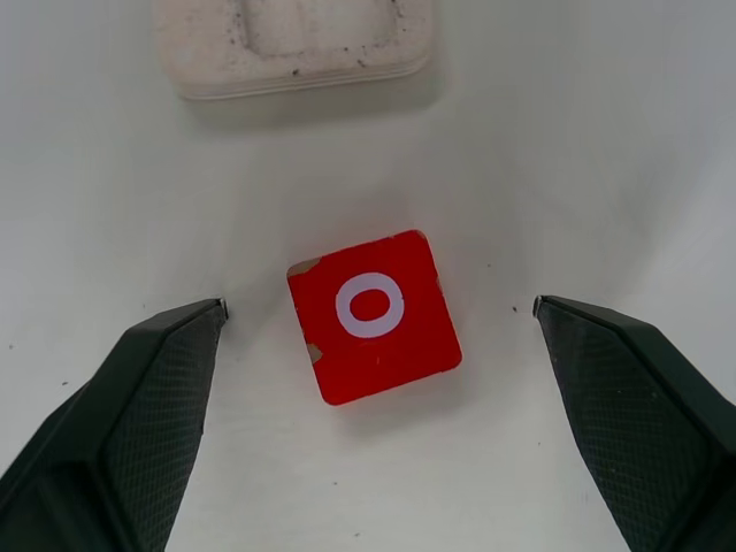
Question: closest to cam between the spot at 321,429 and the spot at 153,465?
Answer: The spot at 153,465.

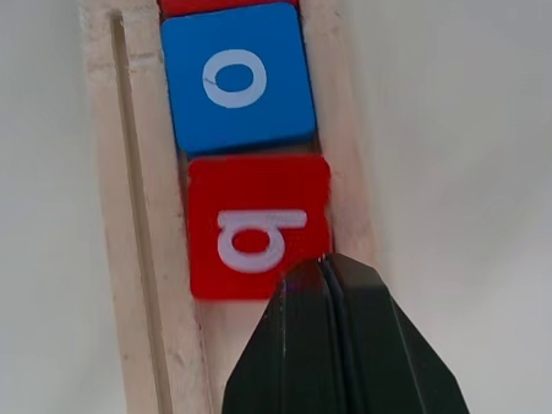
Question: closest to cam between the spot at 422,45 and the spot at 355,306?
Answer: The spot at 355,306.

